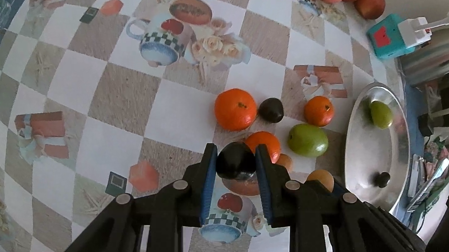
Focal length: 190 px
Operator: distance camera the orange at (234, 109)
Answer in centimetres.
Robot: 17.0
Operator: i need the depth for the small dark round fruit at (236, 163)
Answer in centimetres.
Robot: 11.5
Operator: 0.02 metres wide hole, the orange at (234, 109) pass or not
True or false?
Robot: False.
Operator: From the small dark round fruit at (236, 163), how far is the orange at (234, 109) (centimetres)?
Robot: 6.3
